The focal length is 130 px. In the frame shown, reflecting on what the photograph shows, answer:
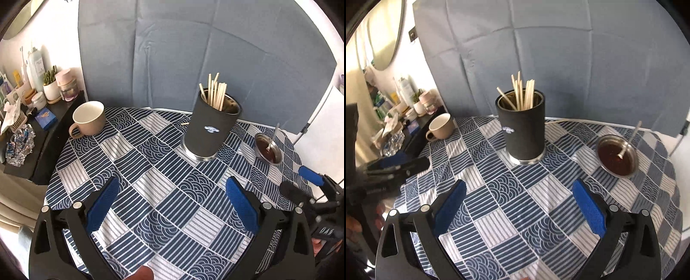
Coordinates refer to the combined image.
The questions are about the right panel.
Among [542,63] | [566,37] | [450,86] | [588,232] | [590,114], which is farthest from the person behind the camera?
[450,86]

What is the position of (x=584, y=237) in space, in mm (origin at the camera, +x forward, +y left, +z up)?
(198, -140, -196)

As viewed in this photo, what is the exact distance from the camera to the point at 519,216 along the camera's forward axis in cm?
25.6

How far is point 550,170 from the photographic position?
326 mm

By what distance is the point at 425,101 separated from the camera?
1.487ft

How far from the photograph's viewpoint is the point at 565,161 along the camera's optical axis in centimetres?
33.7

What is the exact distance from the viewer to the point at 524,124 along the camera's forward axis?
10.25 inches

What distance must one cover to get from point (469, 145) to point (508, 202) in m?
0.238

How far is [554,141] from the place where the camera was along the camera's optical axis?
391 mm

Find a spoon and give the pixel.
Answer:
(636,129)

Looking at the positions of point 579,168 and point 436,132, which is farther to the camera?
point 436,132

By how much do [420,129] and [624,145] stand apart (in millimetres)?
731

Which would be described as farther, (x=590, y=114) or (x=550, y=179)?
(x=590, y=114)

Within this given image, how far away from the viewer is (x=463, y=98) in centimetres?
47.8

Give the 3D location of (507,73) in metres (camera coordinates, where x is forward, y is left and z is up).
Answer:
(0.368, 0.032, 0.213)

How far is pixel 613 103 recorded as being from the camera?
33.8 centimetres

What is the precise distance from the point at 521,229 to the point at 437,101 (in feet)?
1.974

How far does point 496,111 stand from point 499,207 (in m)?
0.351
